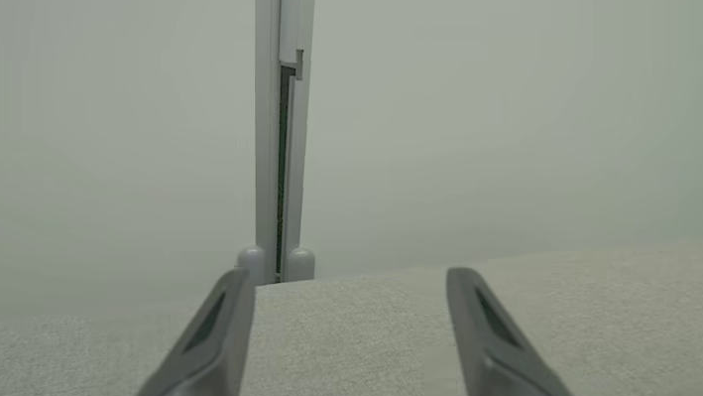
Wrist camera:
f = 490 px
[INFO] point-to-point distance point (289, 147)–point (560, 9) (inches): 16.4
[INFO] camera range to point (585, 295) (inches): 15.3
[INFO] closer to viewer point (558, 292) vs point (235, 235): point (558, 292)
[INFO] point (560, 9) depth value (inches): 26.8
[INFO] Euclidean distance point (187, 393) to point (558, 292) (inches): 15.0
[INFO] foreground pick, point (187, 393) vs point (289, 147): point (187, 393)
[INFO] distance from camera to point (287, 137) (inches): 24.9
